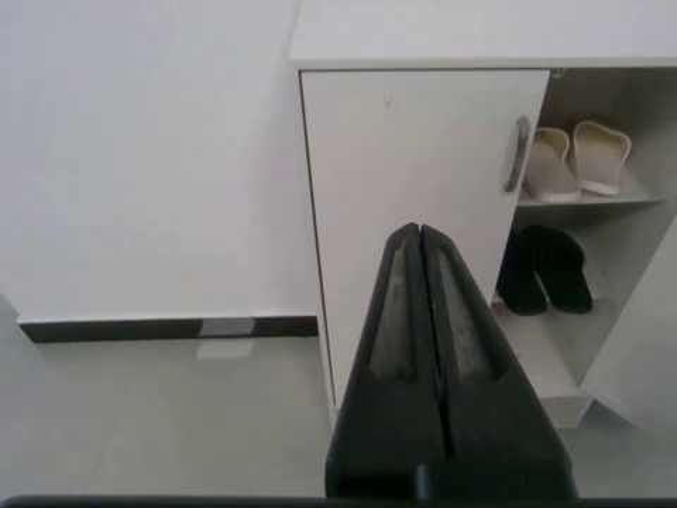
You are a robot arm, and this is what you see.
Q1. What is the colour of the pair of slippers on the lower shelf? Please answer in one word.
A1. Black

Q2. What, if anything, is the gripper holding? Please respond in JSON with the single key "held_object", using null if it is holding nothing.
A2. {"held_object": null}

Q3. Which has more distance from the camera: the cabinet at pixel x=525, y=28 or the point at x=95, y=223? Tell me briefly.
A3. The point at x=95, y=223, I'd say.

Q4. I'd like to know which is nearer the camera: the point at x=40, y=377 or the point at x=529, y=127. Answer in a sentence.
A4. The point at x=529, y=127 is nearer.

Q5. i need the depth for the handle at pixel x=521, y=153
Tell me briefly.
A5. Roughly 20.6 inches.

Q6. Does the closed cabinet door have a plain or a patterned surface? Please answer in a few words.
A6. A plain surface

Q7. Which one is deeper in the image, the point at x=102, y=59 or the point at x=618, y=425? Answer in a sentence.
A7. The point at x=618, y=425 is further away.

